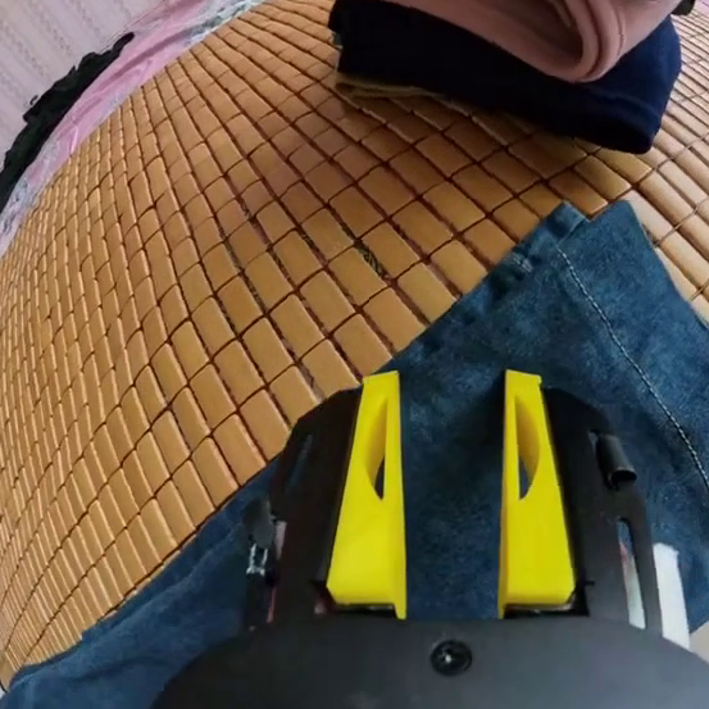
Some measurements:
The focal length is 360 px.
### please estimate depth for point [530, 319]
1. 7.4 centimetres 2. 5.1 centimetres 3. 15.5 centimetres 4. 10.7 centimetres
3. 15.5 centimetres

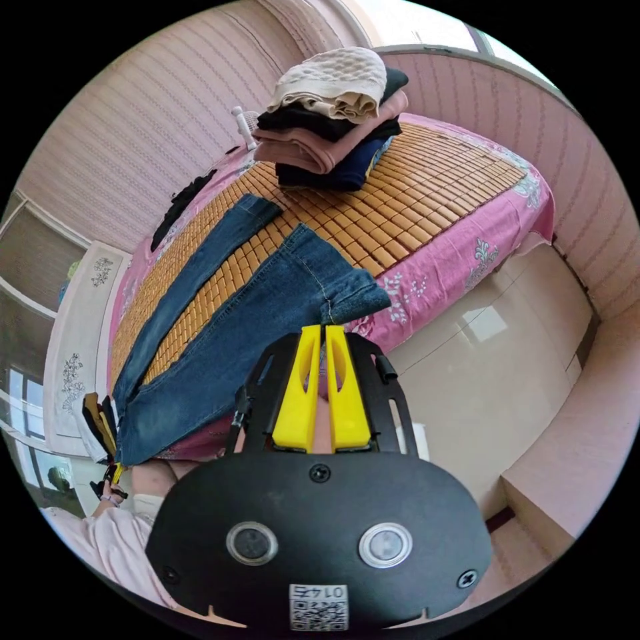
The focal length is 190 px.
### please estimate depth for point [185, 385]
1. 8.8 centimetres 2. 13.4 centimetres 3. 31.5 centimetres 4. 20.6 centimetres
3. 31.5 centimetres

